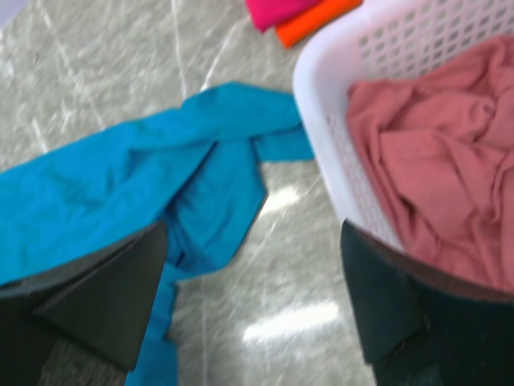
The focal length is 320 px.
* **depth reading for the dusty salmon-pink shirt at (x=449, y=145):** 22 cm
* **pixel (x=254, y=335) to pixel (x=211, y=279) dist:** 8 cm
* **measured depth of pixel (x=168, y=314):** 37 cm
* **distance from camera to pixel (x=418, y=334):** 7 cm
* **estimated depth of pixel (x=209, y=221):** 35 cm
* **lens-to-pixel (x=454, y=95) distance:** 23 cm
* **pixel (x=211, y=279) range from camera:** 35 cm
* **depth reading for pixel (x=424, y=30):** 21 cm
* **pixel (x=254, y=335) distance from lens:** 33 cm
